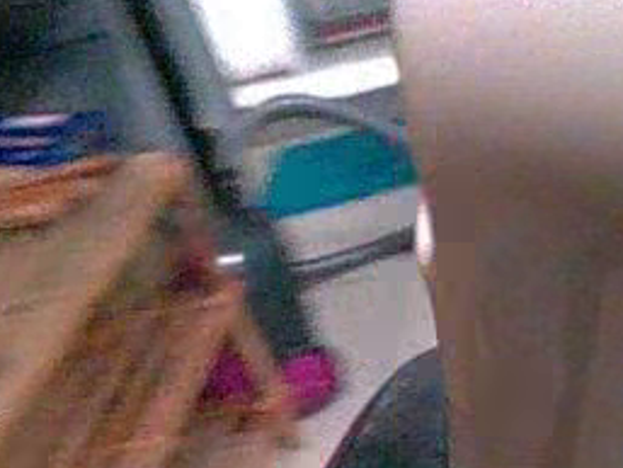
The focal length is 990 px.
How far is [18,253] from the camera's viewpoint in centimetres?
102.5

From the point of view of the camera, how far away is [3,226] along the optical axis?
1081mm

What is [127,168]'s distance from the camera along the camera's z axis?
3.646 feet

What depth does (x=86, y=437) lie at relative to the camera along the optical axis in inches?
41.26
